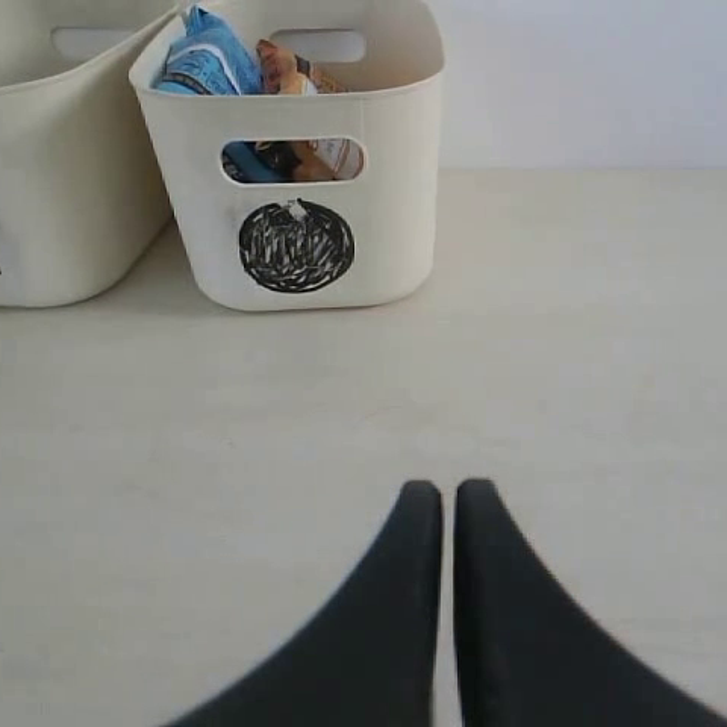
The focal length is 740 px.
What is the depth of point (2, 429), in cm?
39.1
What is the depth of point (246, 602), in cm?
30.8
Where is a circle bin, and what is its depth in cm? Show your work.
Pixel: (359, 235)
Opposite edges: (158, 155), (438, 155)
Size in pixels = 438 - 158 = 280 px
Real size ≈ 15.8 cm
Depth = focal length * real size / size in pixels = 740 * 15.8 / 280 = 41.8 cm
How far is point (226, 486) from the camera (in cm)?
35.9
